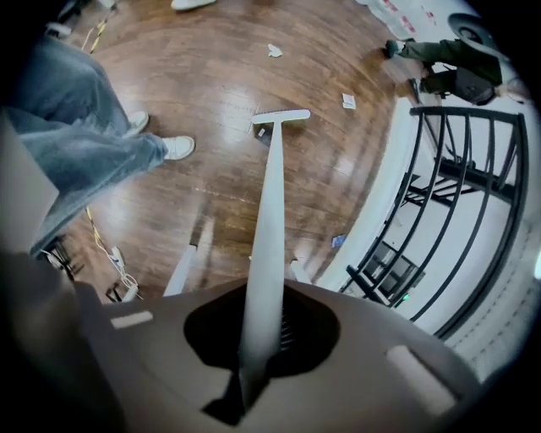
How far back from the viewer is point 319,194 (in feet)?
2.481

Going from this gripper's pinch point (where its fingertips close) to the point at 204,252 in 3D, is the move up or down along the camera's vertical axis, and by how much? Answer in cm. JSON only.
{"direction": "down", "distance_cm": 20.8}

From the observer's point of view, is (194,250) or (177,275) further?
(194,250)

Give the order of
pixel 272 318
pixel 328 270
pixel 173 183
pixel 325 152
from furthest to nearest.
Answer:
pixel 328 270, pixel 325 152, pixel 173 183, pixel 272 318

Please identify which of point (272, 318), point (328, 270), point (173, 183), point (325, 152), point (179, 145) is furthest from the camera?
point (328, 270)

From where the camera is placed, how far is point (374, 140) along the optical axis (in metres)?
0.669

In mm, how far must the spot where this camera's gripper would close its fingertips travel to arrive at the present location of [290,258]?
888

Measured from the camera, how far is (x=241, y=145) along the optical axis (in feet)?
1.895

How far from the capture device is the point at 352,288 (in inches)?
172.49

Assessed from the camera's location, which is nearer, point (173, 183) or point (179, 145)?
point (179, 145)

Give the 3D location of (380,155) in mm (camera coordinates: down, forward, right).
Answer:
(-435, 721, 843)

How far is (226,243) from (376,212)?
1.099 meters

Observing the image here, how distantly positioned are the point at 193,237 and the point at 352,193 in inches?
43.47

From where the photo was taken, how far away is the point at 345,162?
702 millimetres

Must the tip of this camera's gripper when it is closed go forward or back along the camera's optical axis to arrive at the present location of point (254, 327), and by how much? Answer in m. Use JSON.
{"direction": "back", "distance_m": 0.041}

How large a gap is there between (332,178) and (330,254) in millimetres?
654

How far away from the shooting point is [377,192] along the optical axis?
0.785 m

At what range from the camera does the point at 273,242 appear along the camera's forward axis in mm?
100

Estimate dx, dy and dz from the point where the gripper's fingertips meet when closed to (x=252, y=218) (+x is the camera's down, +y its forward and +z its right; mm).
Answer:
(-22, 636, -86)

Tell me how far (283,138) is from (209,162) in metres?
0.395

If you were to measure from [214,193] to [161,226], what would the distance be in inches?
16.62

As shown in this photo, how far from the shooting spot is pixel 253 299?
0.253 feet

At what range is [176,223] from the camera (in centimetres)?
66.9

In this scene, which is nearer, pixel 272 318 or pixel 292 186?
pixel 272 318

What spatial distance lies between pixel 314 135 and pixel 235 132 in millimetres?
414

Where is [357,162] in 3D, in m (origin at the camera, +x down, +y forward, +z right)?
(-0.337, 0.716, 0.600)

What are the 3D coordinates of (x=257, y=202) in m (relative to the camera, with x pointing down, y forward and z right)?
(-0.060, 0.711, -0.060)
